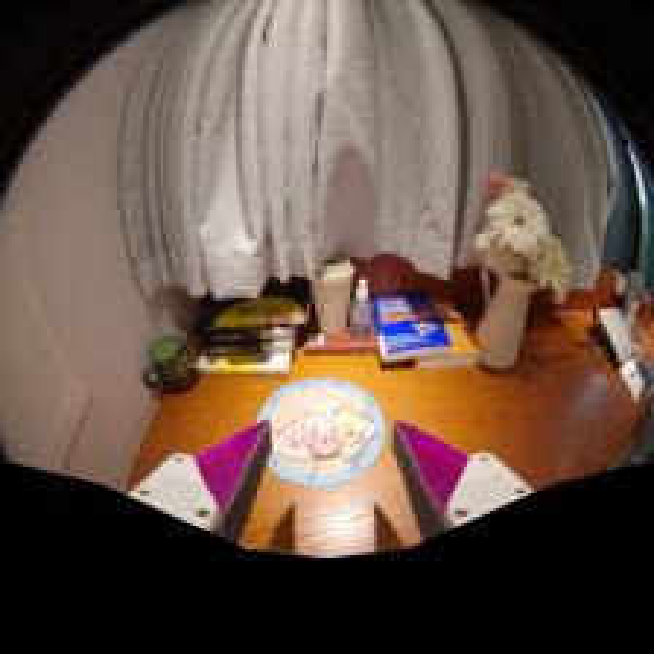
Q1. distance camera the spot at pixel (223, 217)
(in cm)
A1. about 34.4 centimeters

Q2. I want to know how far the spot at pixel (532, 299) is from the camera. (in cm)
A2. about 61.7 centimeters

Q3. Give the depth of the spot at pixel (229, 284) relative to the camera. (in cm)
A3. about 37.7 centimeters

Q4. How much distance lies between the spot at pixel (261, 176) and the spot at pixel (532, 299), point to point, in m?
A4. about 0.824 meters

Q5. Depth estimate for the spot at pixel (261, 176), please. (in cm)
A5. about 31.7 centimeters

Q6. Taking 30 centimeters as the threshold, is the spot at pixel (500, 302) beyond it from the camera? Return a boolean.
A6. true

